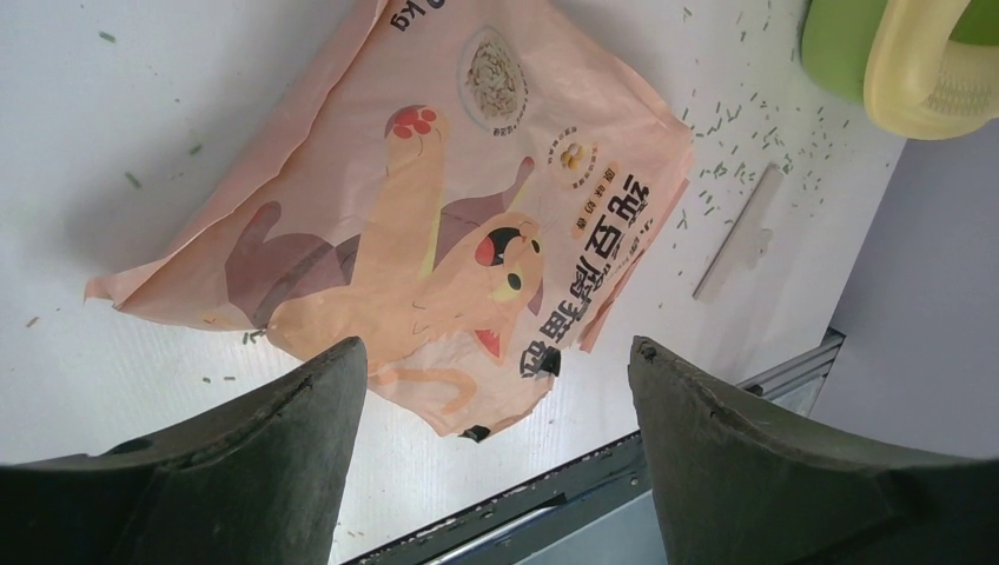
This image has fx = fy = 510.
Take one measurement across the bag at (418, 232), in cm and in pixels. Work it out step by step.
Physical span ≈ 24.1 cm
Edges: (299, 357), (596, 46)
Apparent span = √((596 - 299)² + (357 - 46)²) = 430 px
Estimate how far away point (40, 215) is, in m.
0.223
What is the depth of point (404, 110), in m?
0.231
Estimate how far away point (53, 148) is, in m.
0.216
